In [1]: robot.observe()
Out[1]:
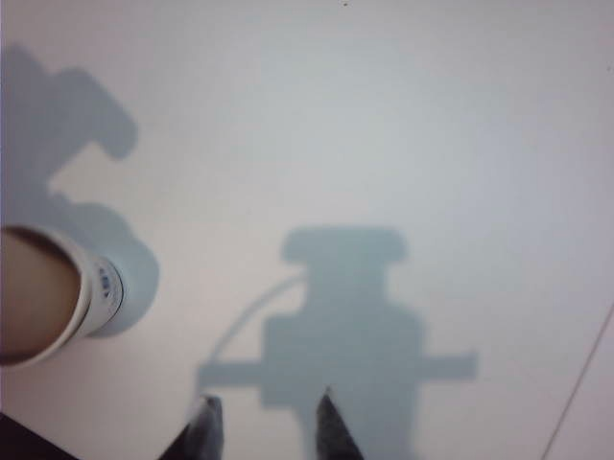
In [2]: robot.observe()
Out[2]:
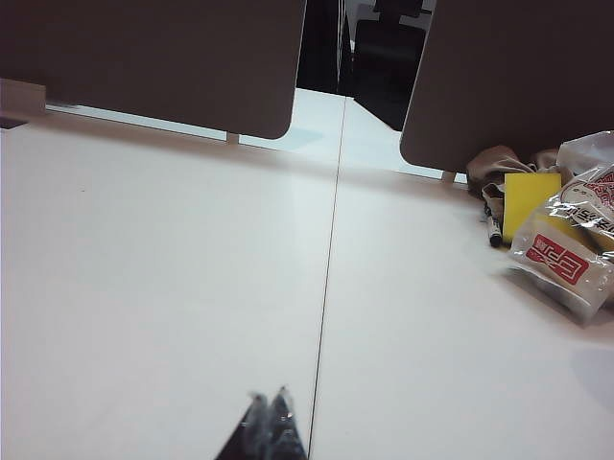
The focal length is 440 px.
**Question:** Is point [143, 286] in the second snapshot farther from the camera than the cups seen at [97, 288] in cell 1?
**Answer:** yes

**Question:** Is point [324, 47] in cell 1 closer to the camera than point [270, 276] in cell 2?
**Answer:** yes

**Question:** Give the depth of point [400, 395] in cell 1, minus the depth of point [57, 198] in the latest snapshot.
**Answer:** -18.0 centimetres

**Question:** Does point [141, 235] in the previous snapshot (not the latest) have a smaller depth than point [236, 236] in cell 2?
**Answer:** yes

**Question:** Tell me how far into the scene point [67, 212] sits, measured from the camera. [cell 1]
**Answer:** around 32.3 centimetres

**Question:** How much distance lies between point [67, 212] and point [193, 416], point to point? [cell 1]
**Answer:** around 17.4 centimetres

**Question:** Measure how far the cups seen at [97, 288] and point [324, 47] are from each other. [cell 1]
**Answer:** around 25.0 centimetres

